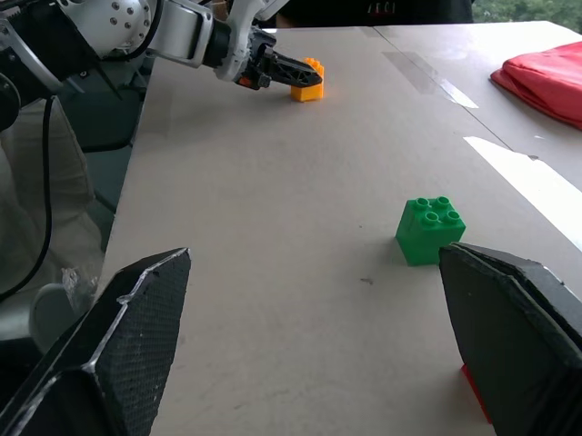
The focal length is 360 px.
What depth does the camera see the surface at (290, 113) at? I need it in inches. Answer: 16.4
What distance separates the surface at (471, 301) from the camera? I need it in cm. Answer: 8.2
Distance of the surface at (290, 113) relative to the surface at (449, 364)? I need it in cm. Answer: 31.2
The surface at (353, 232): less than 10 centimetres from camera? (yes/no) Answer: no
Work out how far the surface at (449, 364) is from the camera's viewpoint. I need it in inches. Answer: 7.9
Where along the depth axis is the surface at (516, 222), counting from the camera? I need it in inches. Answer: 11.3
